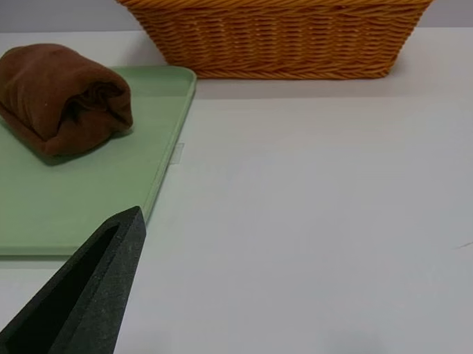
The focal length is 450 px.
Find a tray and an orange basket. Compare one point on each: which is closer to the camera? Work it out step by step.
Tray: pixel (37, 209), depth ≈ 29.6 cm
Orange basket: pixel (279, 30), depth ≈ 40.1 cm
Comparison: 29.6 < 40.1
Answer: tray
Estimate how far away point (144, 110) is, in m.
0.401
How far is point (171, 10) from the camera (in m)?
0.380
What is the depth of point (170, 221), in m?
0.286
